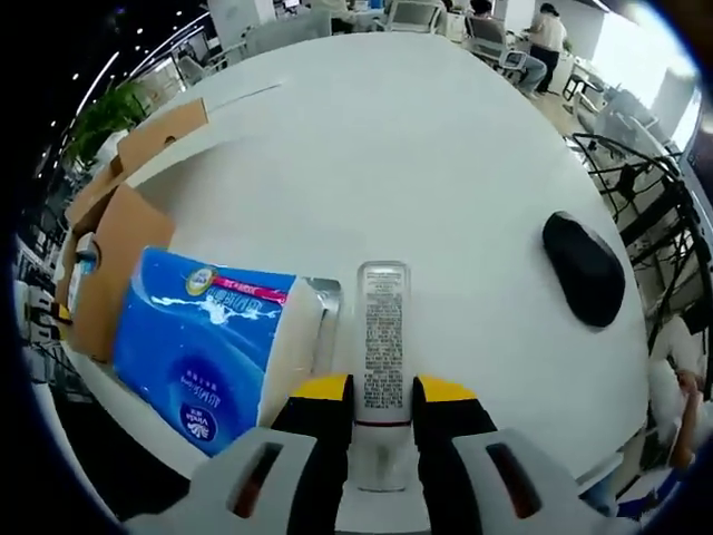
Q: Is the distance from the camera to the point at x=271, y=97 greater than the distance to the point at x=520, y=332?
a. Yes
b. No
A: a
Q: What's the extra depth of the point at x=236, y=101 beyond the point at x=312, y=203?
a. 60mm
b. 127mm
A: b
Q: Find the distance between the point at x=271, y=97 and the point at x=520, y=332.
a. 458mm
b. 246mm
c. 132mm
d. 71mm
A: a
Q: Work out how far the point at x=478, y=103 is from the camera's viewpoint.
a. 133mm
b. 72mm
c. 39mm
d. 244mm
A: d
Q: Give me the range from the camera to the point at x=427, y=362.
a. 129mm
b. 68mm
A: a
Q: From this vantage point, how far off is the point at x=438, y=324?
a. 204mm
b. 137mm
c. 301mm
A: b
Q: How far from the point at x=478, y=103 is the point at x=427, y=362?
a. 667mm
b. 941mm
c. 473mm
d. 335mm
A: d
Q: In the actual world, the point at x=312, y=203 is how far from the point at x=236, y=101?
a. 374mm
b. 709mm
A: a
